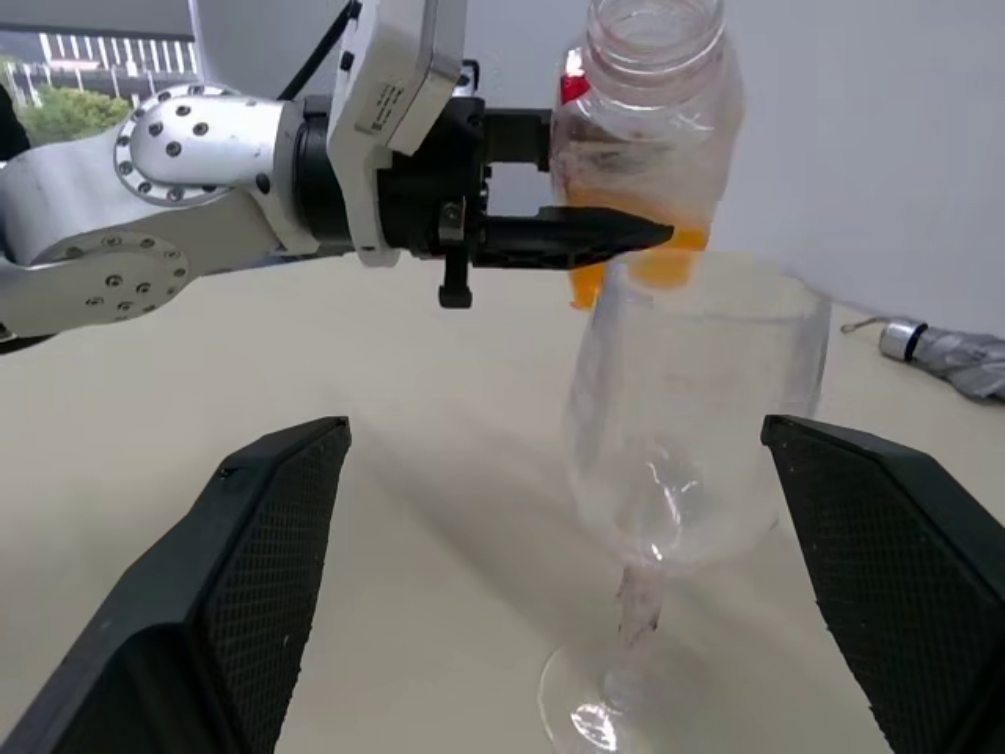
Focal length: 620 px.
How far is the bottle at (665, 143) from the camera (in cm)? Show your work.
Real size ≈ 6.0 cm
Edges: (554, 138), (733, 146)
Size in pixels = sqrt((733 - 554)^2 + (146 - 138)^2) = 179 px
Distance from the camera = focal length * real size / size in pixels = 620 * 6.0 / 179 = 20.8 cm
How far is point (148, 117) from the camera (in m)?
0.22
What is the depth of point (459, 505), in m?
0.34
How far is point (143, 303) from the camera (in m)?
0.25
